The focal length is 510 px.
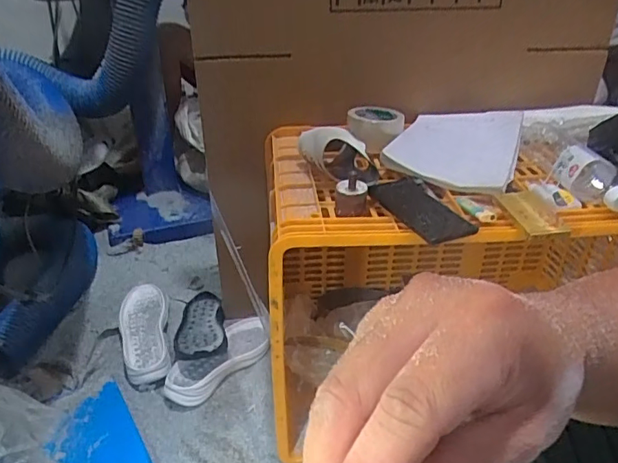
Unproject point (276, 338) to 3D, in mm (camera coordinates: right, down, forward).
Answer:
(-46, 155, 732)

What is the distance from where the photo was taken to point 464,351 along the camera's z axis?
0.503 ft

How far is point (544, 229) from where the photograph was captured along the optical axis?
0.630m

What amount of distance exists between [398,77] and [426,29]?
112mm

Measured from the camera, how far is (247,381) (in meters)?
1.048

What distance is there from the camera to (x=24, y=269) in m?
1.356

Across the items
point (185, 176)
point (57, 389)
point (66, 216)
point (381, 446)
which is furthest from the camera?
point (185, 176)

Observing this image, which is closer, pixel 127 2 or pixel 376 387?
pixel 376 387

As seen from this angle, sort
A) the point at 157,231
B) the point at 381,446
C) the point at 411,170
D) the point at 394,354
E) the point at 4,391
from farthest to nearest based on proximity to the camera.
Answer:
the point at 157,231 > the point at 411,170 > the point at 4,391 > the point at 394,354 > the point at 381,446

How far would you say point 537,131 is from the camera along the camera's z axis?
2.737 ft

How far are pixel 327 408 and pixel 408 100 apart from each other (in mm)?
1072

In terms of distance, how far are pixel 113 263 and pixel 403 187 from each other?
3.093ft

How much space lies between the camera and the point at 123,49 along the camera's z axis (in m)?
1.246

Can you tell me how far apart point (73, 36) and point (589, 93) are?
1.446 m

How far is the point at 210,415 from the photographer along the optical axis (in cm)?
98.3

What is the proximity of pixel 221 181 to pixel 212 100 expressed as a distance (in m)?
0.254

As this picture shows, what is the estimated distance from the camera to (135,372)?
1028mm

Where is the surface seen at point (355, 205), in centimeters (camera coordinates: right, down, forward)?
(6.4, -3.7, 69.9)

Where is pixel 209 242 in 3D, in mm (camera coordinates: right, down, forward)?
(-297, 32, 1509)

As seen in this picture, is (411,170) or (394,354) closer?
(394,354)

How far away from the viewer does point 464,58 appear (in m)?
1.135

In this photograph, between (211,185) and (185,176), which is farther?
(185,176)

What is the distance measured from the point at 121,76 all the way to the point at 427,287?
1.290m
